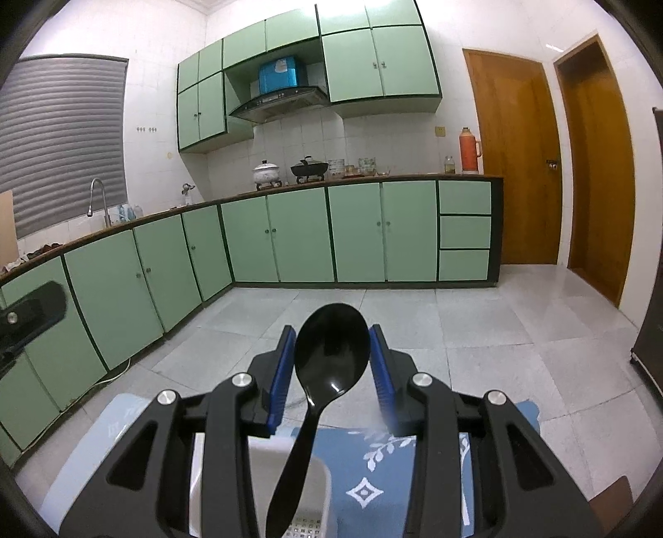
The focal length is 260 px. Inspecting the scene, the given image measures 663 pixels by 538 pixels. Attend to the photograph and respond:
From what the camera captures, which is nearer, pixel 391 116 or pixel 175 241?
pixel 175 241

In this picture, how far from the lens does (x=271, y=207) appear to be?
1.808 metres

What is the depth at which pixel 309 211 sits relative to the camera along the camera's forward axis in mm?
1746

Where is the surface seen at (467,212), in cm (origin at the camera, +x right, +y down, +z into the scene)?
(87.1, -38.0, 145.0)

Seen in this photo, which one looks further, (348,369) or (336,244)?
(336,244)

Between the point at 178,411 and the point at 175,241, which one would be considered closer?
the point at 178,411

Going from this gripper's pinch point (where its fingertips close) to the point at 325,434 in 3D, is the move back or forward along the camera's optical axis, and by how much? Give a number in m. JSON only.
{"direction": "forward", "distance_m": 0.111}

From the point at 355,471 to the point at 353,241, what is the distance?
1605mm

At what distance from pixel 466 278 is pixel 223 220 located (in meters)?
1.943

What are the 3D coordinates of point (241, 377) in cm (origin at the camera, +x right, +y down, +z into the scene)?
(-3.2, 3.7, 7.9)

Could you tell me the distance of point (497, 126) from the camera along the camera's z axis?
158.1cm

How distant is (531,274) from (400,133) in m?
1.635

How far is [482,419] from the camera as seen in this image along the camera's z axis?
0.200 feet

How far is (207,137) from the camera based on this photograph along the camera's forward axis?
1.840 metres

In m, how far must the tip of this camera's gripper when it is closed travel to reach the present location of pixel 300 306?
1.593

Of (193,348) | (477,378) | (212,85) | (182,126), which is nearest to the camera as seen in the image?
(477,378)

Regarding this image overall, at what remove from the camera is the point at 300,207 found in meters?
1.751

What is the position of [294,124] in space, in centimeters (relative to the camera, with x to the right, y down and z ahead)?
(-34.5, -134.3, 204.4)

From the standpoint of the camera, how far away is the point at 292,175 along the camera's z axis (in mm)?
2219

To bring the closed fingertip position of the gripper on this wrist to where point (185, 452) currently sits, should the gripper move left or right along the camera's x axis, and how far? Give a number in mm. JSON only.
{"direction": "left", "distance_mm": 46}

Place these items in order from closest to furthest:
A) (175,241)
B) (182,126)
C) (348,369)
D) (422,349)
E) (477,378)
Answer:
(348,369)
(477,378)
(422,349)
(175,241)
(182,126)

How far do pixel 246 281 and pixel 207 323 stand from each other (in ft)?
2.069

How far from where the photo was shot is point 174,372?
3.493 ft

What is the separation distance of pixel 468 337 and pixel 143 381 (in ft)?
5.605

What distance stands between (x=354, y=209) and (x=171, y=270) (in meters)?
1.293

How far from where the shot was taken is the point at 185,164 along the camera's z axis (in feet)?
6.814

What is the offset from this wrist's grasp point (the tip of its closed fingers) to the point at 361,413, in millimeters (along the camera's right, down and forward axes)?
(105, 484, 691)
